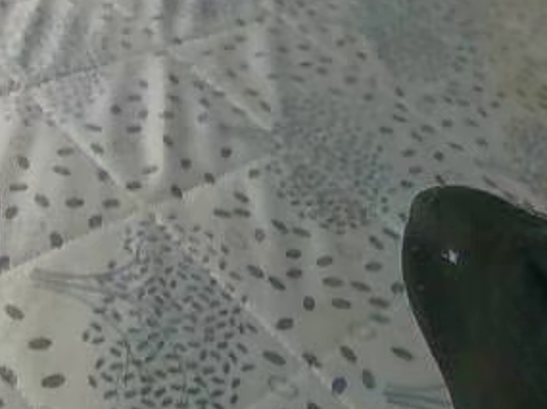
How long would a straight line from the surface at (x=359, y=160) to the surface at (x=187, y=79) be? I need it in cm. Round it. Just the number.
10
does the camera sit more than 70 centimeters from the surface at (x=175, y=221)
No.
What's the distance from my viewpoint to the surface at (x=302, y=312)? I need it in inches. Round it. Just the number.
13
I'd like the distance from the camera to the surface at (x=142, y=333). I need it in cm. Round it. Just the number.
29
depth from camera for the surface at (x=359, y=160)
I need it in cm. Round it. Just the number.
41
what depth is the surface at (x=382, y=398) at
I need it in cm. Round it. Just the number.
31
